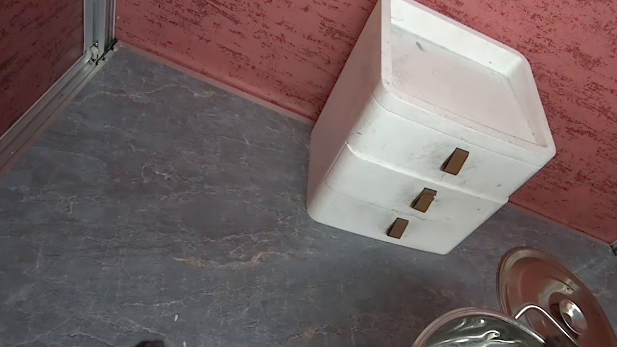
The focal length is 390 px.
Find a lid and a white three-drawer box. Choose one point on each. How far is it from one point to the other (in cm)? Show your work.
Lid: pixel (532, 279), depth ≈ 71.5 cm
White three-drawer box: pixel (433, 137), depth ≈ 48.1 cm
Difference across the image ≈ 33.7 cm
Depth difference = 71.5 − 48.1 = 23.4 cm
Distance = √(difference across the image² + depth difference²) = √(33.7² + 23.4²) = 41.0 cm
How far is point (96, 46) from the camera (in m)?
0.65
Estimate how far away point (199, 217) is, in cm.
51.9
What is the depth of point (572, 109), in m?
0.71
